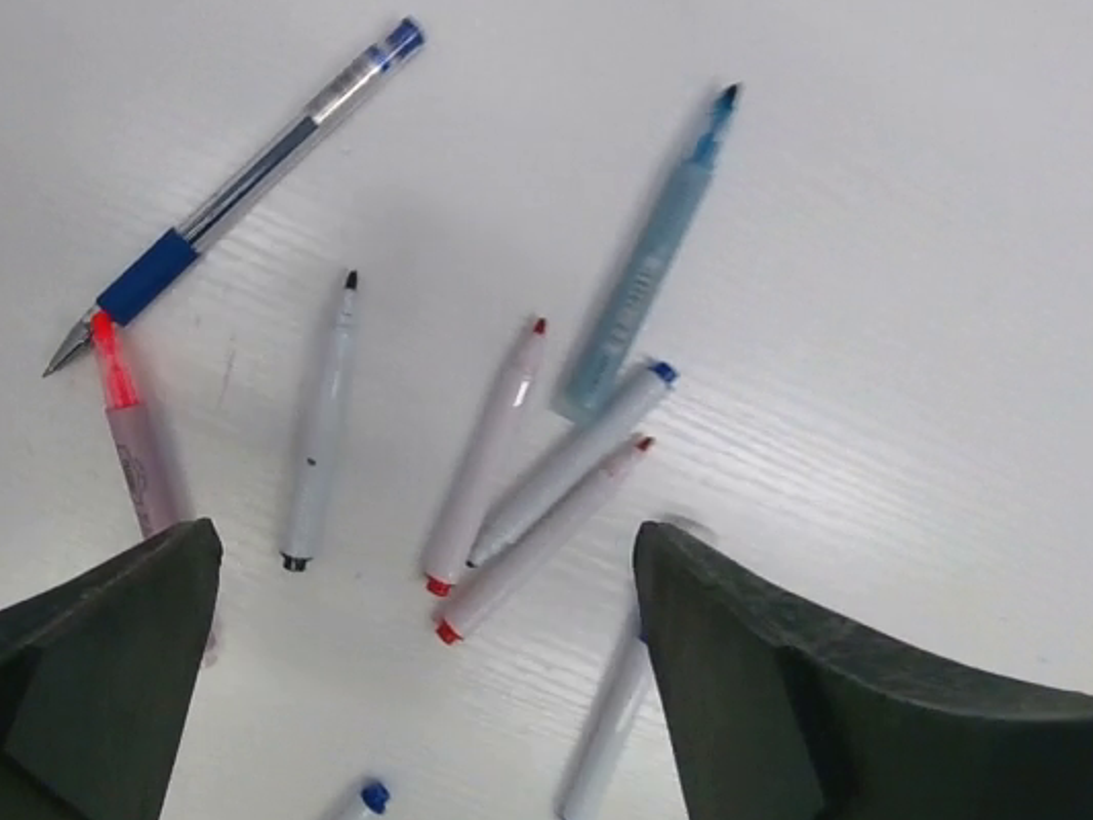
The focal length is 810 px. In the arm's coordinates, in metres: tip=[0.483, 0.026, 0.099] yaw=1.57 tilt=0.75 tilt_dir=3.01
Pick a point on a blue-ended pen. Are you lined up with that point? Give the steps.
Blue-ended pen: pixel (189, 240)
Spot straight below the gripper: (401, 457)
Offset right in the picture ≈ -0.056 m
Offset up in the picture ≈ 0.061 m
Picture right, in the arm's axes = (cos(yaw), sin(yaw)) = (cos(1.57), sin(1.57)) = (0.001, 1.000)
Picture up, in the arm's axes = (-sin(yaw), cos(yaw)) = (-1.000, 0.001)
Move = offset right × picture right + offset up × picture up = -0.056 × (0.001, 1.000) + 0.061 × (-1.000, 0.001) = (-0.061, -0.056) m
New position = tip + move = (0.483, 0.026) + (-0.061, -0.056) = (0.422, -0.030) m
Length of the move = √((-0.061)² + (-0.056)²) = 0.083 m
Lined up (within 0.02 m)? 0.083 ≥ 0.02, so no
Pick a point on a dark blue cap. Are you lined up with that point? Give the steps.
Dark blue cap: pixel (376, 794)
Spot straight below the gripper: (401, 457)
Offset right in the picture ≈ -0.009 m
Offset up in the picture ≈ -0.109 m
Picture right, in the arm's axes = (cos(yaw), sin(yaw)) = (cos(1.57), sin(1.57)) = (0.001, 1.000)
Picture up, in the arm's axes = (-sin(yaw), cos(yaw)) = (-1.000, 0.001)
Move = offset right × picture right + offset up × picture up = -0.009 × (0.001, 1.000) + (-0.109) × (-1.000, 0.001) = (0.109, -0.009) m
New position = tip + move = (0.483, 0.026) + (0.109, -0.009) = (0.592, 0.017) m
Length of the move = √(0.109² + (-0.009)²) = 0.109 m
Lined up (within 0.02 m)? 0.109 ≥ 0.02, so no
